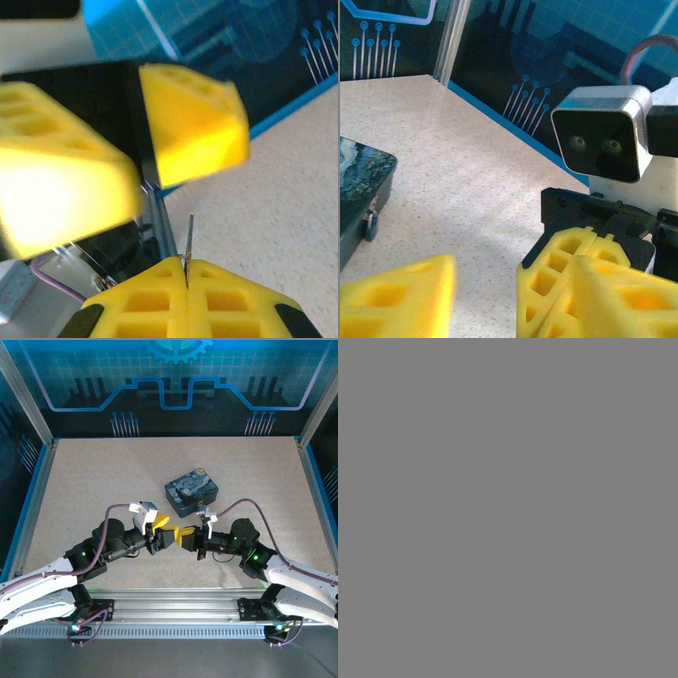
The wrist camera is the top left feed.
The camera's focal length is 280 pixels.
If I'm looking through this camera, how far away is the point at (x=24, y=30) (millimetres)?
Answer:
Depth: 118 mm.
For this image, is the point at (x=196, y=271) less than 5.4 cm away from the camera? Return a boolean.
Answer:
False
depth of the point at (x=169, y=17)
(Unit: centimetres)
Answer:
It's roughly 62.4 cm from the lens.
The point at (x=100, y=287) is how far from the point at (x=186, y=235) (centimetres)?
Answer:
My estimate is 17.1 cm.
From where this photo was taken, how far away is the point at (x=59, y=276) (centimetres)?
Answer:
About 66.0 cm.
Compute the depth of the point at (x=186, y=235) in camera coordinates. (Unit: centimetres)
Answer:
The point at (x=186, y=235) sits about 51.2 cm away.
